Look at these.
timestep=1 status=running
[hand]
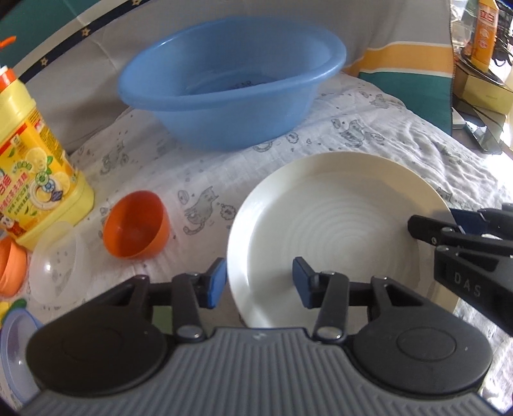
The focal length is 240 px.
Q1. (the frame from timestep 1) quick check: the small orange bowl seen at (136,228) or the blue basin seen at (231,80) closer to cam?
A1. the small orange bowl

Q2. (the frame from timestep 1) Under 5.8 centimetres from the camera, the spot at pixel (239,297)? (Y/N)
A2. N

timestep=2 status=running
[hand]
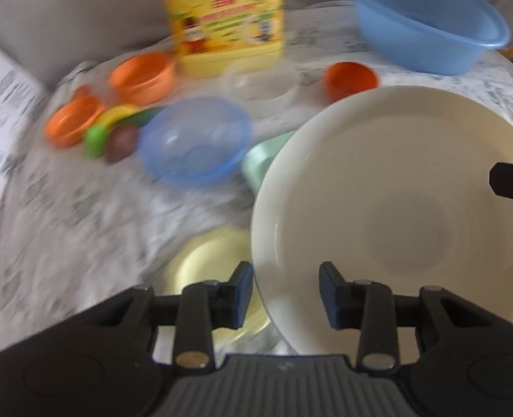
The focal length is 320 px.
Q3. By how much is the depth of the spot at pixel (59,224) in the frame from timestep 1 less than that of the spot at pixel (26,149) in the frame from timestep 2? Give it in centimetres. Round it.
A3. 21 centimetres

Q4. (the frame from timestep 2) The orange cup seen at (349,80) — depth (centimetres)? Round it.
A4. 36 centimetres

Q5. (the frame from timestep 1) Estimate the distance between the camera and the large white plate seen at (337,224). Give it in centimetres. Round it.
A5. 18 centimetres

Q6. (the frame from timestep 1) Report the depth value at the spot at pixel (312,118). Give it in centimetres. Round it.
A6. 28 centimetres

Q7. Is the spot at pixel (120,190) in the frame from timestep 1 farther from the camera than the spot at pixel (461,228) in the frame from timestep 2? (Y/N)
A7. Y

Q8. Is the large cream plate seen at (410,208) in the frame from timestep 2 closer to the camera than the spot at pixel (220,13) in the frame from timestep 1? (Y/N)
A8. Y

